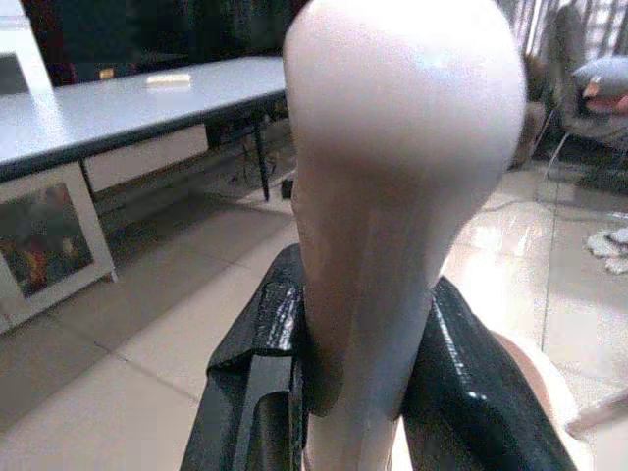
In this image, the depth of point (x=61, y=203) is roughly 119.9 cm.
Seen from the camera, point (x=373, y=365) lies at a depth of 6.3 cm.
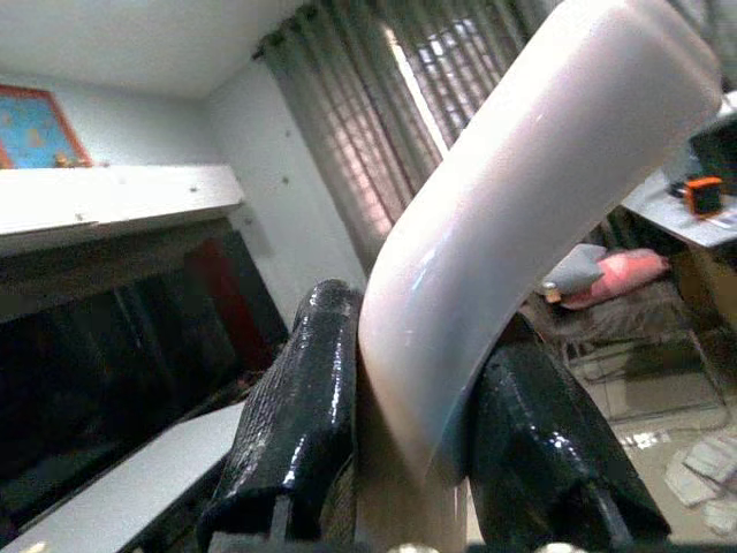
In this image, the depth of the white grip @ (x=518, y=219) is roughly 6.4 cm.
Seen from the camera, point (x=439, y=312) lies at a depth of 6.6 cm.
